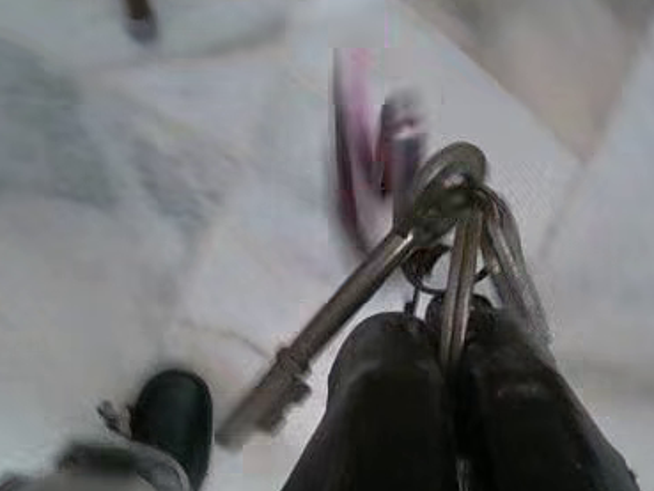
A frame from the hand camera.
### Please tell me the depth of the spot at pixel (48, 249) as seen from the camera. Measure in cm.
About 65.5cm from the camera.

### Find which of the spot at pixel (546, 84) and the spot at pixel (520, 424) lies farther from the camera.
The spot at pixel (546, 84) is further away.

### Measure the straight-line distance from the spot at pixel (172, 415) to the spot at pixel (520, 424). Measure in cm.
I get 58.3cm.

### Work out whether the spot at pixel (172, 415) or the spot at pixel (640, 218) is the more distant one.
That would be the spot at pixel (640, 218).

